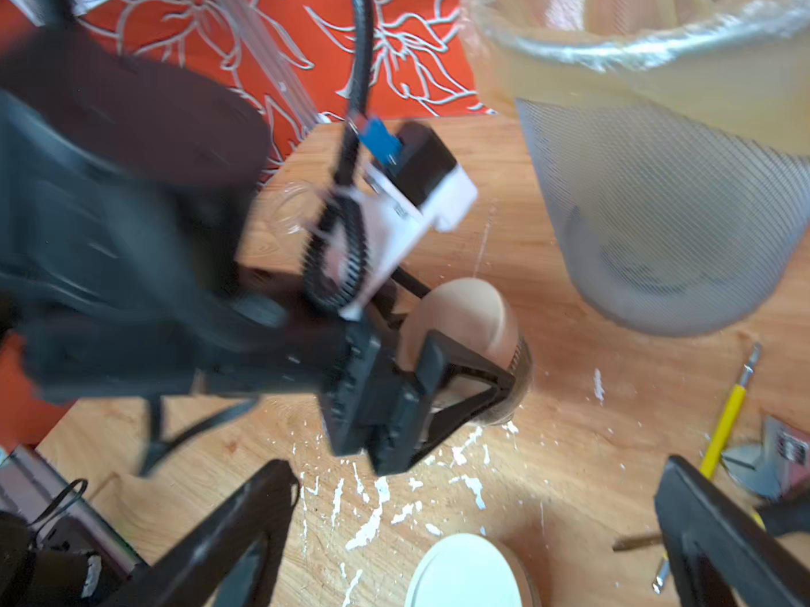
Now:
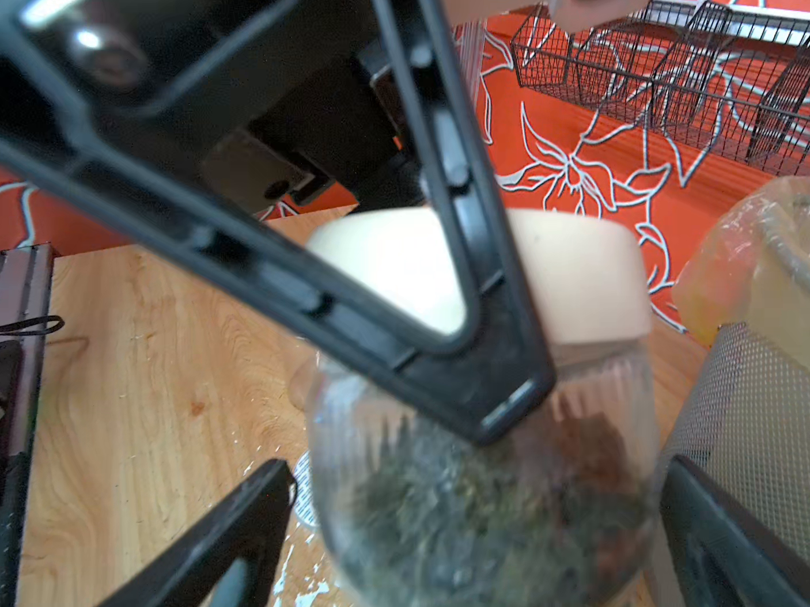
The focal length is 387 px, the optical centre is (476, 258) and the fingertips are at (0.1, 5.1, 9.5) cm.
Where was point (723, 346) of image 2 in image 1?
[525, 118]
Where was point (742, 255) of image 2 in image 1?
[480, 46]
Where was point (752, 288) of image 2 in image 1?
[493, 66]
